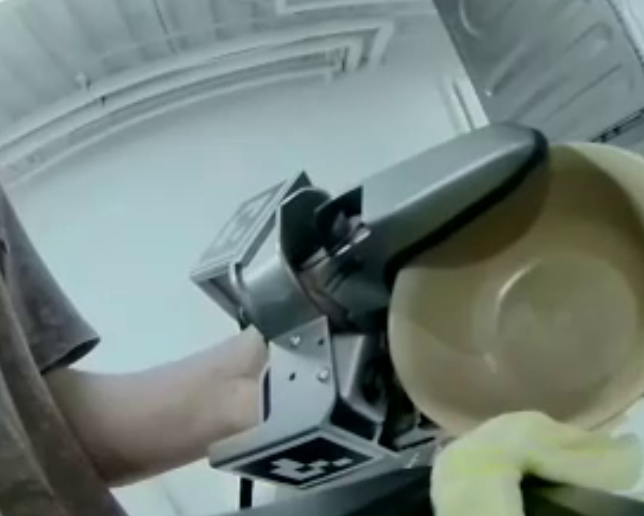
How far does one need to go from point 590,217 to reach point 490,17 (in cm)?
87.1

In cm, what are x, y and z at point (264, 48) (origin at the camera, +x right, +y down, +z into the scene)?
(-40.1, -122.0, 209.2)

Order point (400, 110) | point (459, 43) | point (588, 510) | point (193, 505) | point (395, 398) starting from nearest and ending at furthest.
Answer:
point (588, 510)
point (395, 398)
point (459, 43)
point (193, 505)
point (400, 110)

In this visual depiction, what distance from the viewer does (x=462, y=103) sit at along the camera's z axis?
245.0 centimetres

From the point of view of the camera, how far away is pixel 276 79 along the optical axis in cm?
236.2

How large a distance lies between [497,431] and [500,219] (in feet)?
0.279

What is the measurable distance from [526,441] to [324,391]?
68 millimetres

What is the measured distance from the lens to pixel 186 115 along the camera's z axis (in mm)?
2358

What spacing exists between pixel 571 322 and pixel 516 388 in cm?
3.5

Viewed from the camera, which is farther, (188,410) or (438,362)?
(188,410)

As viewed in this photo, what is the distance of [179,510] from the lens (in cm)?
196.0

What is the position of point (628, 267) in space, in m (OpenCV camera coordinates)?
(0.110, 0.002, 0.098)

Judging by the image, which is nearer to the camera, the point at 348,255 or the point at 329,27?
the point at 348,255

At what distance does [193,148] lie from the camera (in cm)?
233.3

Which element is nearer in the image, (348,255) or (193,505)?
(348,255)

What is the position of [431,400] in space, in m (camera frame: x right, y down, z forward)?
(0.036, 0.051, 0.118)

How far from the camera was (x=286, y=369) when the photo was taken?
137 millimetres

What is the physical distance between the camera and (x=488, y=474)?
0.078m

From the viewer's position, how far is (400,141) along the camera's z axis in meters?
2.406

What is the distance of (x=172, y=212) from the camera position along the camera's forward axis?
227.4cm

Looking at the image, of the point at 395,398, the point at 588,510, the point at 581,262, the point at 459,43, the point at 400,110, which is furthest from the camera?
the point at 400,110

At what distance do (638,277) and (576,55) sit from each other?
68.2cm

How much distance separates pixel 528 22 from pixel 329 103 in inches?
75.59
